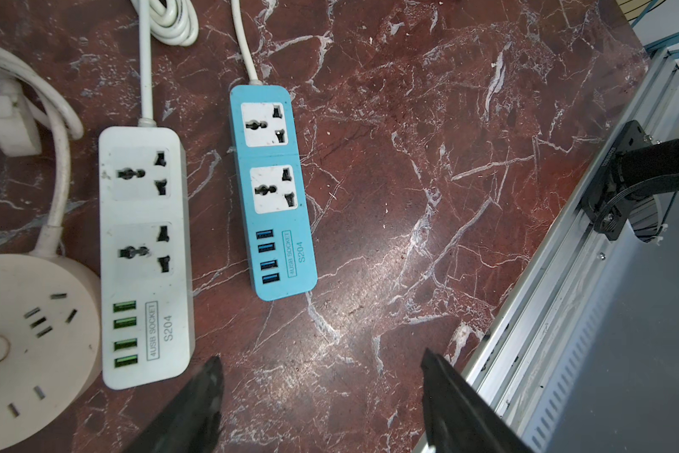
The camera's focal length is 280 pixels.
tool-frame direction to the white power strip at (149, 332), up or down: down
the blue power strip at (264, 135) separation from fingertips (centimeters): 17.4
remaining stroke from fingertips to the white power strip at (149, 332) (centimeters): 6.7
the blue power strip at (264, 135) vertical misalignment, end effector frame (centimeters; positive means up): 3.3
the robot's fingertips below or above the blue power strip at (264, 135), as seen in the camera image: below
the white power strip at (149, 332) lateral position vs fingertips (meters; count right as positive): -0.113
